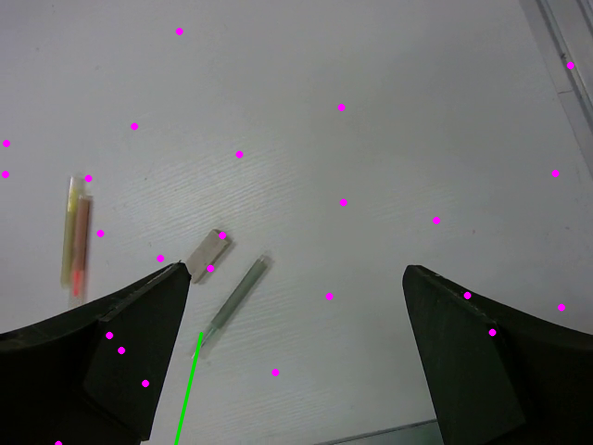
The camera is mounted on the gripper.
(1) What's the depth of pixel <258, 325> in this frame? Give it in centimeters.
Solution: 34.0 cm
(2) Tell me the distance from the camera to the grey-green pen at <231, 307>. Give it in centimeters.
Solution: 34.2 cm
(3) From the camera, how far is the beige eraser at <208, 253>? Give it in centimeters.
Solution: 34.6 cm
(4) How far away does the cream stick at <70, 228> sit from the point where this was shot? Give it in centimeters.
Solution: 38.2 cm
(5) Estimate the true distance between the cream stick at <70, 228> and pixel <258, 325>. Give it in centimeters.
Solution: 22.6 cm
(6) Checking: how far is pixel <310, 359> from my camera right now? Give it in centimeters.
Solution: 32.9 cm
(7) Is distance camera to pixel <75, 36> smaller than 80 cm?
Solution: yes
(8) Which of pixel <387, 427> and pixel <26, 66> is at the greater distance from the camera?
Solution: pixel <26, 66>
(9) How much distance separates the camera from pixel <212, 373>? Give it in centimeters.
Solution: 34.6 cm
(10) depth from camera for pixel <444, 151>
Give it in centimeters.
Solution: 31.8 cm
